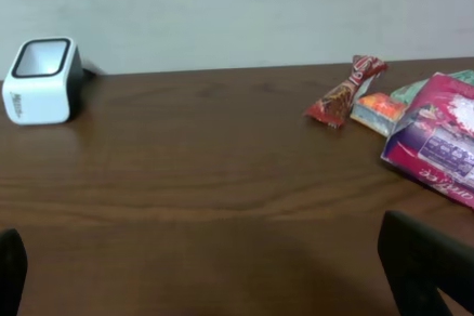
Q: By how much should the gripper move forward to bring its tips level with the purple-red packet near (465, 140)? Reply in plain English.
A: Around 0.195 metres forward.
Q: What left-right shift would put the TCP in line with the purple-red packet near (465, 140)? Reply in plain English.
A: My estimate is 0.234 metres to the right.
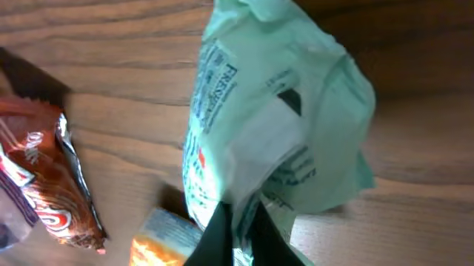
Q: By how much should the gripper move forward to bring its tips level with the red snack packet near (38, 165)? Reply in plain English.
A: Around 0.036 metres forward.
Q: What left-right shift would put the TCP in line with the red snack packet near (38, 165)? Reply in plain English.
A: My estimate is 0.105 metres to the left.
